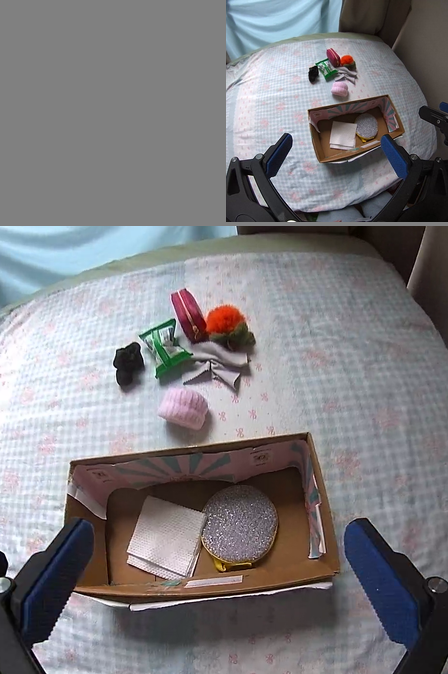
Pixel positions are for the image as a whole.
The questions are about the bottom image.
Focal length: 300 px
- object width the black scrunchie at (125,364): 5 cm.
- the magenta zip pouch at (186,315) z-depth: 50 cm.
